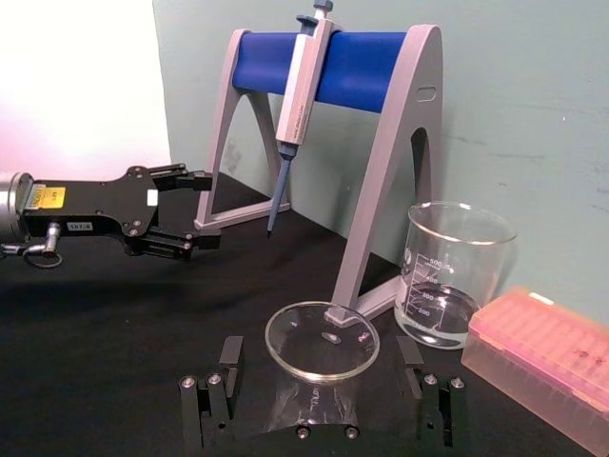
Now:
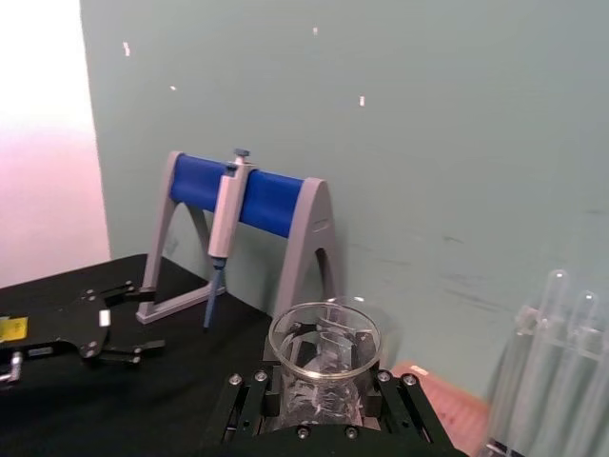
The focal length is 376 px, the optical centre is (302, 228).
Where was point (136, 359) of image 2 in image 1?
[187, 245]
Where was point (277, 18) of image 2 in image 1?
out of view
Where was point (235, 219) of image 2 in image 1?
[311, 95]
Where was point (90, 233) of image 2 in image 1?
[153, 153]
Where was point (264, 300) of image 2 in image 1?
[334, 218]
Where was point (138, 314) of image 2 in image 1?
[196, 221]
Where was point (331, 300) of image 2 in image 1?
[426, 205]
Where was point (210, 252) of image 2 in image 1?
[278, 140]
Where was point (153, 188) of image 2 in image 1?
[215, 96]
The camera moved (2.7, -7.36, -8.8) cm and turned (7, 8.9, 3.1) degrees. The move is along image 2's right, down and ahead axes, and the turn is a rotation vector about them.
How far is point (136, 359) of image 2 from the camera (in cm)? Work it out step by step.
In image 1: (187, 245)
Lens distortion: small
Without the rotation = (187, 245) rotated by (-7, -8.9, -3.1) degrees = (120, 303)
Shift in y = 303 − 359 = -56 px
Pixels from centre = 303 − 228 = 75 px
Depth = (focal length × move down − pixels from centre × move ahead) ÷ shift = (376 × (-7.36) − 75 × (-8.8)) ÷ (-56) = (-2767.36 − (-660)) ÷ (-56) = -2107.36 ÷ (-56) = 37.6 cm
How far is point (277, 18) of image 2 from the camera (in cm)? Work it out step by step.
In image 1: out of view, so can't triangulate
Estimated depth ≈ 51.1 cm
